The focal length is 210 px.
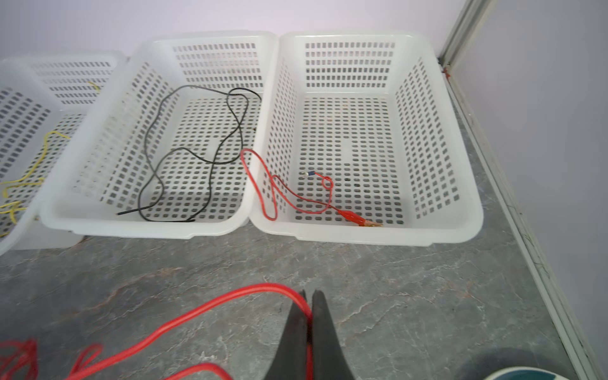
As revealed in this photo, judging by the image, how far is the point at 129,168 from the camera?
34.7 centimetres

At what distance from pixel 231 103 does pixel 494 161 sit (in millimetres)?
537

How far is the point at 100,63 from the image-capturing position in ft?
1.288

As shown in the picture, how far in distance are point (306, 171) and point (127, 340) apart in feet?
1.088

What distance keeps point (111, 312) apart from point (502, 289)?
1.762 ft

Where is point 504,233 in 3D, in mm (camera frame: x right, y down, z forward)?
(294, 72, 317)

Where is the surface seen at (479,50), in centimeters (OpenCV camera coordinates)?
(35.7, -25.6, 44.1)

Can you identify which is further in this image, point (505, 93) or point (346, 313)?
point (505, 93)

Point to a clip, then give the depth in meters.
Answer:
(296,197), 0.351 meters

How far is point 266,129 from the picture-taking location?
0.283 m

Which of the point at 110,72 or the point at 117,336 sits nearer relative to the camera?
the point at 117,336

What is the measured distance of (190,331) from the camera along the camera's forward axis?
0.283 metres

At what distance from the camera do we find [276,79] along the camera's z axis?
33.2 cm

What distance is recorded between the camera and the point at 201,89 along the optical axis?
456mm

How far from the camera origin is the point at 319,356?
61mm

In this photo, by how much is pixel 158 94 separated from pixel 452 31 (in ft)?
2.077

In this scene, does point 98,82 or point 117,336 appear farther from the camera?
point 98,82

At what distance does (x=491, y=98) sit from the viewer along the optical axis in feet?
1.371

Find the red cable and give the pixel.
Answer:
[211,306]
